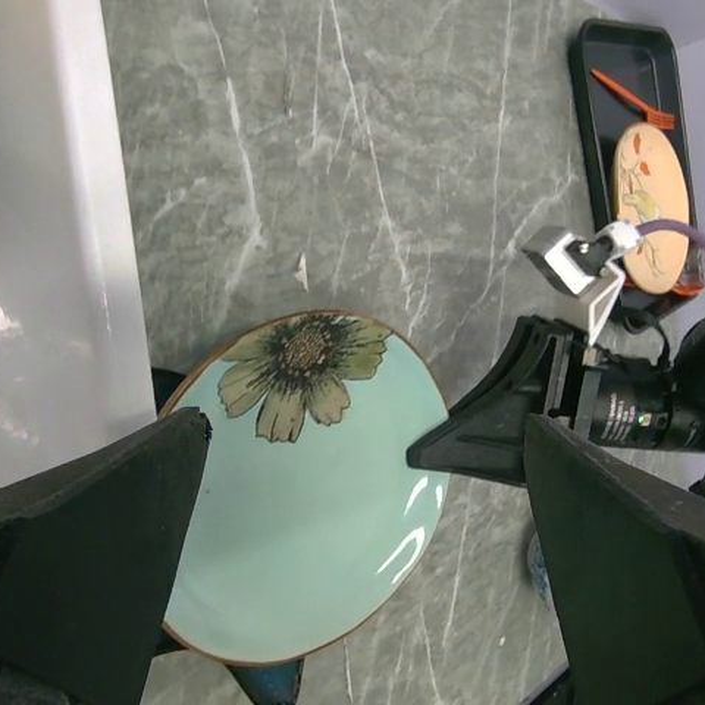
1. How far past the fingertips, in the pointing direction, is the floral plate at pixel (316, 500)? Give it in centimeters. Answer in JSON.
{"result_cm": 6.7}
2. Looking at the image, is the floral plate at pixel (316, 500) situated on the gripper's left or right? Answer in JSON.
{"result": "left"}
